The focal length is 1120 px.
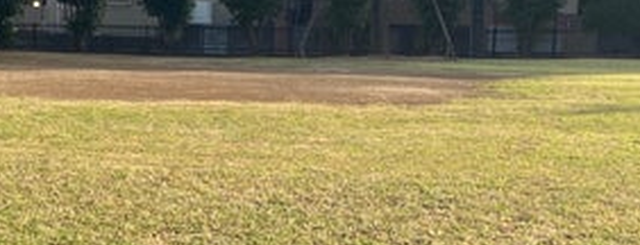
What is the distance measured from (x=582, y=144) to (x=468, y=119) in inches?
110

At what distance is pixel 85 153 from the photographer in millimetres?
9039

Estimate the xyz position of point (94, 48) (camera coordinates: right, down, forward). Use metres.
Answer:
(-8.31, -2.71, 41.13)

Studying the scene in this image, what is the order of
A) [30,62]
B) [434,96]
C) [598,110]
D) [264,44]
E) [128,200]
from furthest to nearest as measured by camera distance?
[264,44], [30,62], [434,96], [598,110], [128,200]

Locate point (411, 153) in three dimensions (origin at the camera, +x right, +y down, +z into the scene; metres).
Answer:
(0.78, 0.26, 9.61)

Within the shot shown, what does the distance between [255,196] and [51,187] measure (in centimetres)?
134

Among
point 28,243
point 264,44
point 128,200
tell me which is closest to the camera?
point 28,243

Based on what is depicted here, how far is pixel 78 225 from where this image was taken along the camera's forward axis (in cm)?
606

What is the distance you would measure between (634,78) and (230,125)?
577 inches

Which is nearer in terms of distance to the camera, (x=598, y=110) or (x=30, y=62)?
(x=598, y=110)

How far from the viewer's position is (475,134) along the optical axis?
37.0ft

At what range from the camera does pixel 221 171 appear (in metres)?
8.17

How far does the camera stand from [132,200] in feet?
22.5

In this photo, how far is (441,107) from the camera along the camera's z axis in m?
15.1

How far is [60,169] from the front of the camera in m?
8.04

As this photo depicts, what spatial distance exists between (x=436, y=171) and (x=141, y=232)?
10.2ft

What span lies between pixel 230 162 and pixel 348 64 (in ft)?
78.9

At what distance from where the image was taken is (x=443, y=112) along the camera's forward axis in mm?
14276

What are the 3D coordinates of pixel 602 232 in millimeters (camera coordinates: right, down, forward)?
(1566, 612, 6307)

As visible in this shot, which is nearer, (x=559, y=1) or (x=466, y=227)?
(x=466, y=227)

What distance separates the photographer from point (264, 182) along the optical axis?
770cm

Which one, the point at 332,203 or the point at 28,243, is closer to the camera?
the point at 28,243

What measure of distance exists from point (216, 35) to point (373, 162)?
3450cm
